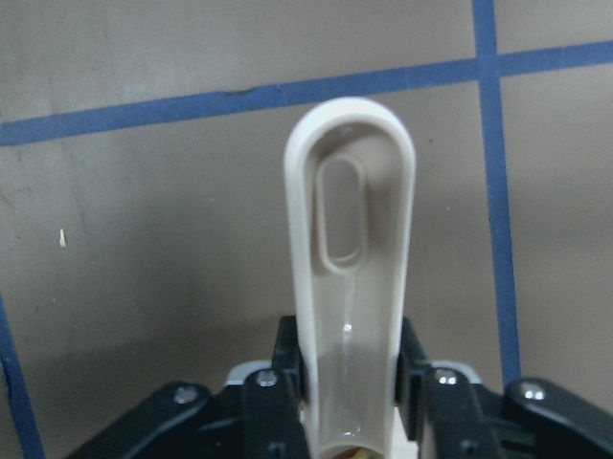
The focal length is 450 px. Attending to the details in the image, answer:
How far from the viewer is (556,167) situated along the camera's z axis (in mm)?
206

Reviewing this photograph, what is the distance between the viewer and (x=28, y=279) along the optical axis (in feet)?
0.660

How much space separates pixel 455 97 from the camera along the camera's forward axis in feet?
0.653

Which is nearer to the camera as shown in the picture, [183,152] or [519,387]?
[519,387]

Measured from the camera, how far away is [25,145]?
0.193 m

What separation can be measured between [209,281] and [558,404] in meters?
0.149

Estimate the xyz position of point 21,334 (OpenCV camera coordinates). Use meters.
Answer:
(-0.134, 0.049, 0.205)

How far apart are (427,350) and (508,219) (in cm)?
7.3

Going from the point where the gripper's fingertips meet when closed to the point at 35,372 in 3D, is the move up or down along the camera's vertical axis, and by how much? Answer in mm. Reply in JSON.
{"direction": "down", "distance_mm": 29}

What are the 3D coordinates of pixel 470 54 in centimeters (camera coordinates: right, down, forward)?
(6.9, -7.7, 19.7)

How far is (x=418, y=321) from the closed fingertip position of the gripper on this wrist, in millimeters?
67

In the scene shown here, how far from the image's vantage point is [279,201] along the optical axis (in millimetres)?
202

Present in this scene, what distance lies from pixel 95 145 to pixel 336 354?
0.445 feet

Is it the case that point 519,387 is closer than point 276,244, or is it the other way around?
point 519,387

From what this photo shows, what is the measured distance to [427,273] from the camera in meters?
0.210

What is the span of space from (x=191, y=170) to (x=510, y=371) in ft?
0.591

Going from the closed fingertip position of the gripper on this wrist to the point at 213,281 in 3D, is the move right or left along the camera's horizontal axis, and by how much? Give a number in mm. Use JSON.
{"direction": "left", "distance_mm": 58}

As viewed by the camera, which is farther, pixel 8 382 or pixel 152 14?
pixel 8 382

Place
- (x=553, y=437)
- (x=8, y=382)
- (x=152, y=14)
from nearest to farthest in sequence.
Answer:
(x=553, y=437)
(x=152, y=14)
(x=8, y=382)

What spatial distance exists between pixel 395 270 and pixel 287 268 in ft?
0.236

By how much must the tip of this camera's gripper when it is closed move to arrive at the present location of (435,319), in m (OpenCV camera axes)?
(0.046, 0.005, 0.055)

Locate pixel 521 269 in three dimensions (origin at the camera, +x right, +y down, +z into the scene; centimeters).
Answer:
(9.8, 1.9, 21.2)

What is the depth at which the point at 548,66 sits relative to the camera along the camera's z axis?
0.653ft

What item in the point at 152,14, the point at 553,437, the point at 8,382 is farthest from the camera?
the point at 8,382

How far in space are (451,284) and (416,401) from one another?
0.335ft

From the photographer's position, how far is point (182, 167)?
19.8 cm

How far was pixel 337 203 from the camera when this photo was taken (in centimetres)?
20.1
